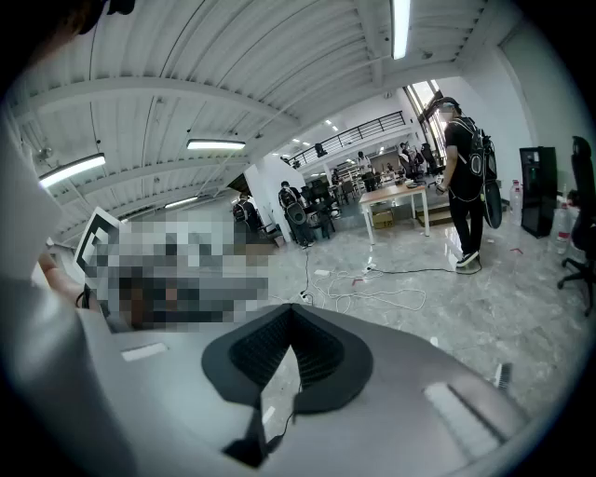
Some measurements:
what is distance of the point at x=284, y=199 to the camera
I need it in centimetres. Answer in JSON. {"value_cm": 286.8}
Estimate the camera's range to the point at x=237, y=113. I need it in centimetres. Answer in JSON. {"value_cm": 178.5}
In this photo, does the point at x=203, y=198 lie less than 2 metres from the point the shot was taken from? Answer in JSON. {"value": false}
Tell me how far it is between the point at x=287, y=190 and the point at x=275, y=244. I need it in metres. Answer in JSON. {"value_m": 2.039}
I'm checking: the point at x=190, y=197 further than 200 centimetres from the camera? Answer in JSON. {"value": true}
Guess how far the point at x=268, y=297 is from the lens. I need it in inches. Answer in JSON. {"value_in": 75.8}
